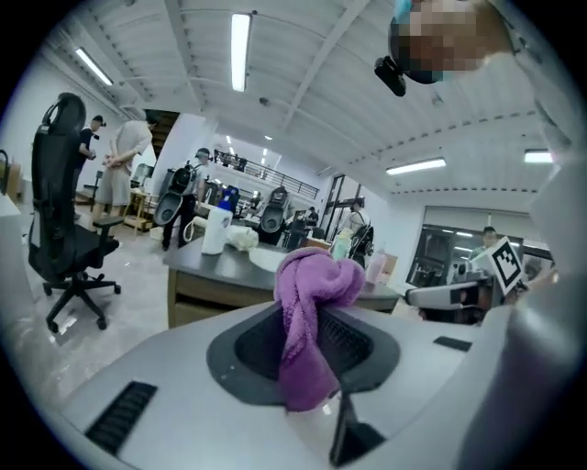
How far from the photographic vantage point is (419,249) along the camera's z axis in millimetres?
3019

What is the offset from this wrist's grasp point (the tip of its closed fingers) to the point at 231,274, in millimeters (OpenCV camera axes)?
(-144, 33, 161)

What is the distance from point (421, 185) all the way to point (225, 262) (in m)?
4.386

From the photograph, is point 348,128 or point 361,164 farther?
point 361,164

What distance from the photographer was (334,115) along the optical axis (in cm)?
186.9

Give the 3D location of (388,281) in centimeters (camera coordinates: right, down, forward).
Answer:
(238.8, 122.2, 309.5)

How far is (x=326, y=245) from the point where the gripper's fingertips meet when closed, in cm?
292.2

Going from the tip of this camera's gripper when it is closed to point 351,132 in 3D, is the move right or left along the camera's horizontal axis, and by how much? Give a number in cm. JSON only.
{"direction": "right", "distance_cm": 103.5}

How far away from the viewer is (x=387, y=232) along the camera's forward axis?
3.827 m

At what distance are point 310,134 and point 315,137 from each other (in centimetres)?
13.8

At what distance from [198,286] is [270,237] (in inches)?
81.28

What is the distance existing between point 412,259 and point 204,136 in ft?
18.689

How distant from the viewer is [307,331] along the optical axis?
0.280ft

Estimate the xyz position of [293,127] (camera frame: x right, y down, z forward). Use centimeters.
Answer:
(-4.2, -224.4, 247.9)

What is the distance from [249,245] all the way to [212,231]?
17.7 cm

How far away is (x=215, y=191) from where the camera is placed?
2.741 meters

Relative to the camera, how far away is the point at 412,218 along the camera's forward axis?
3.234 metres

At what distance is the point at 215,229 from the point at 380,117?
8.571 feet

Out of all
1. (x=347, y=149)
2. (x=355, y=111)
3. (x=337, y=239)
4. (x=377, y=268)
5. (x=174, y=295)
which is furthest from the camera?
(x=347, y=149)

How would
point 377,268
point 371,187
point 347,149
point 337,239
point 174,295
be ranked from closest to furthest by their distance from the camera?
point 174,295, point 377,268, point 337,239, point 347,149, point 371,187

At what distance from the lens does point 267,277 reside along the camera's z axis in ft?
1.052

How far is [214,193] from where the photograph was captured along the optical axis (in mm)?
2686

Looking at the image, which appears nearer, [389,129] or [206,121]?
[389,129]

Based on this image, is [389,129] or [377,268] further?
[389,129]

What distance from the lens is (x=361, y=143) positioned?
234.2 cm

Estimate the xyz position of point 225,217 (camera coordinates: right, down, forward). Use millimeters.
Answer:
(-182, -44, 332)

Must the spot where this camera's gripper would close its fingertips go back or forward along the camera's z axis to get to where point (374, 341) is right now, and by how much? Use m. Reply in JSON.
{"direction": "back", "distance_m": 0.061}
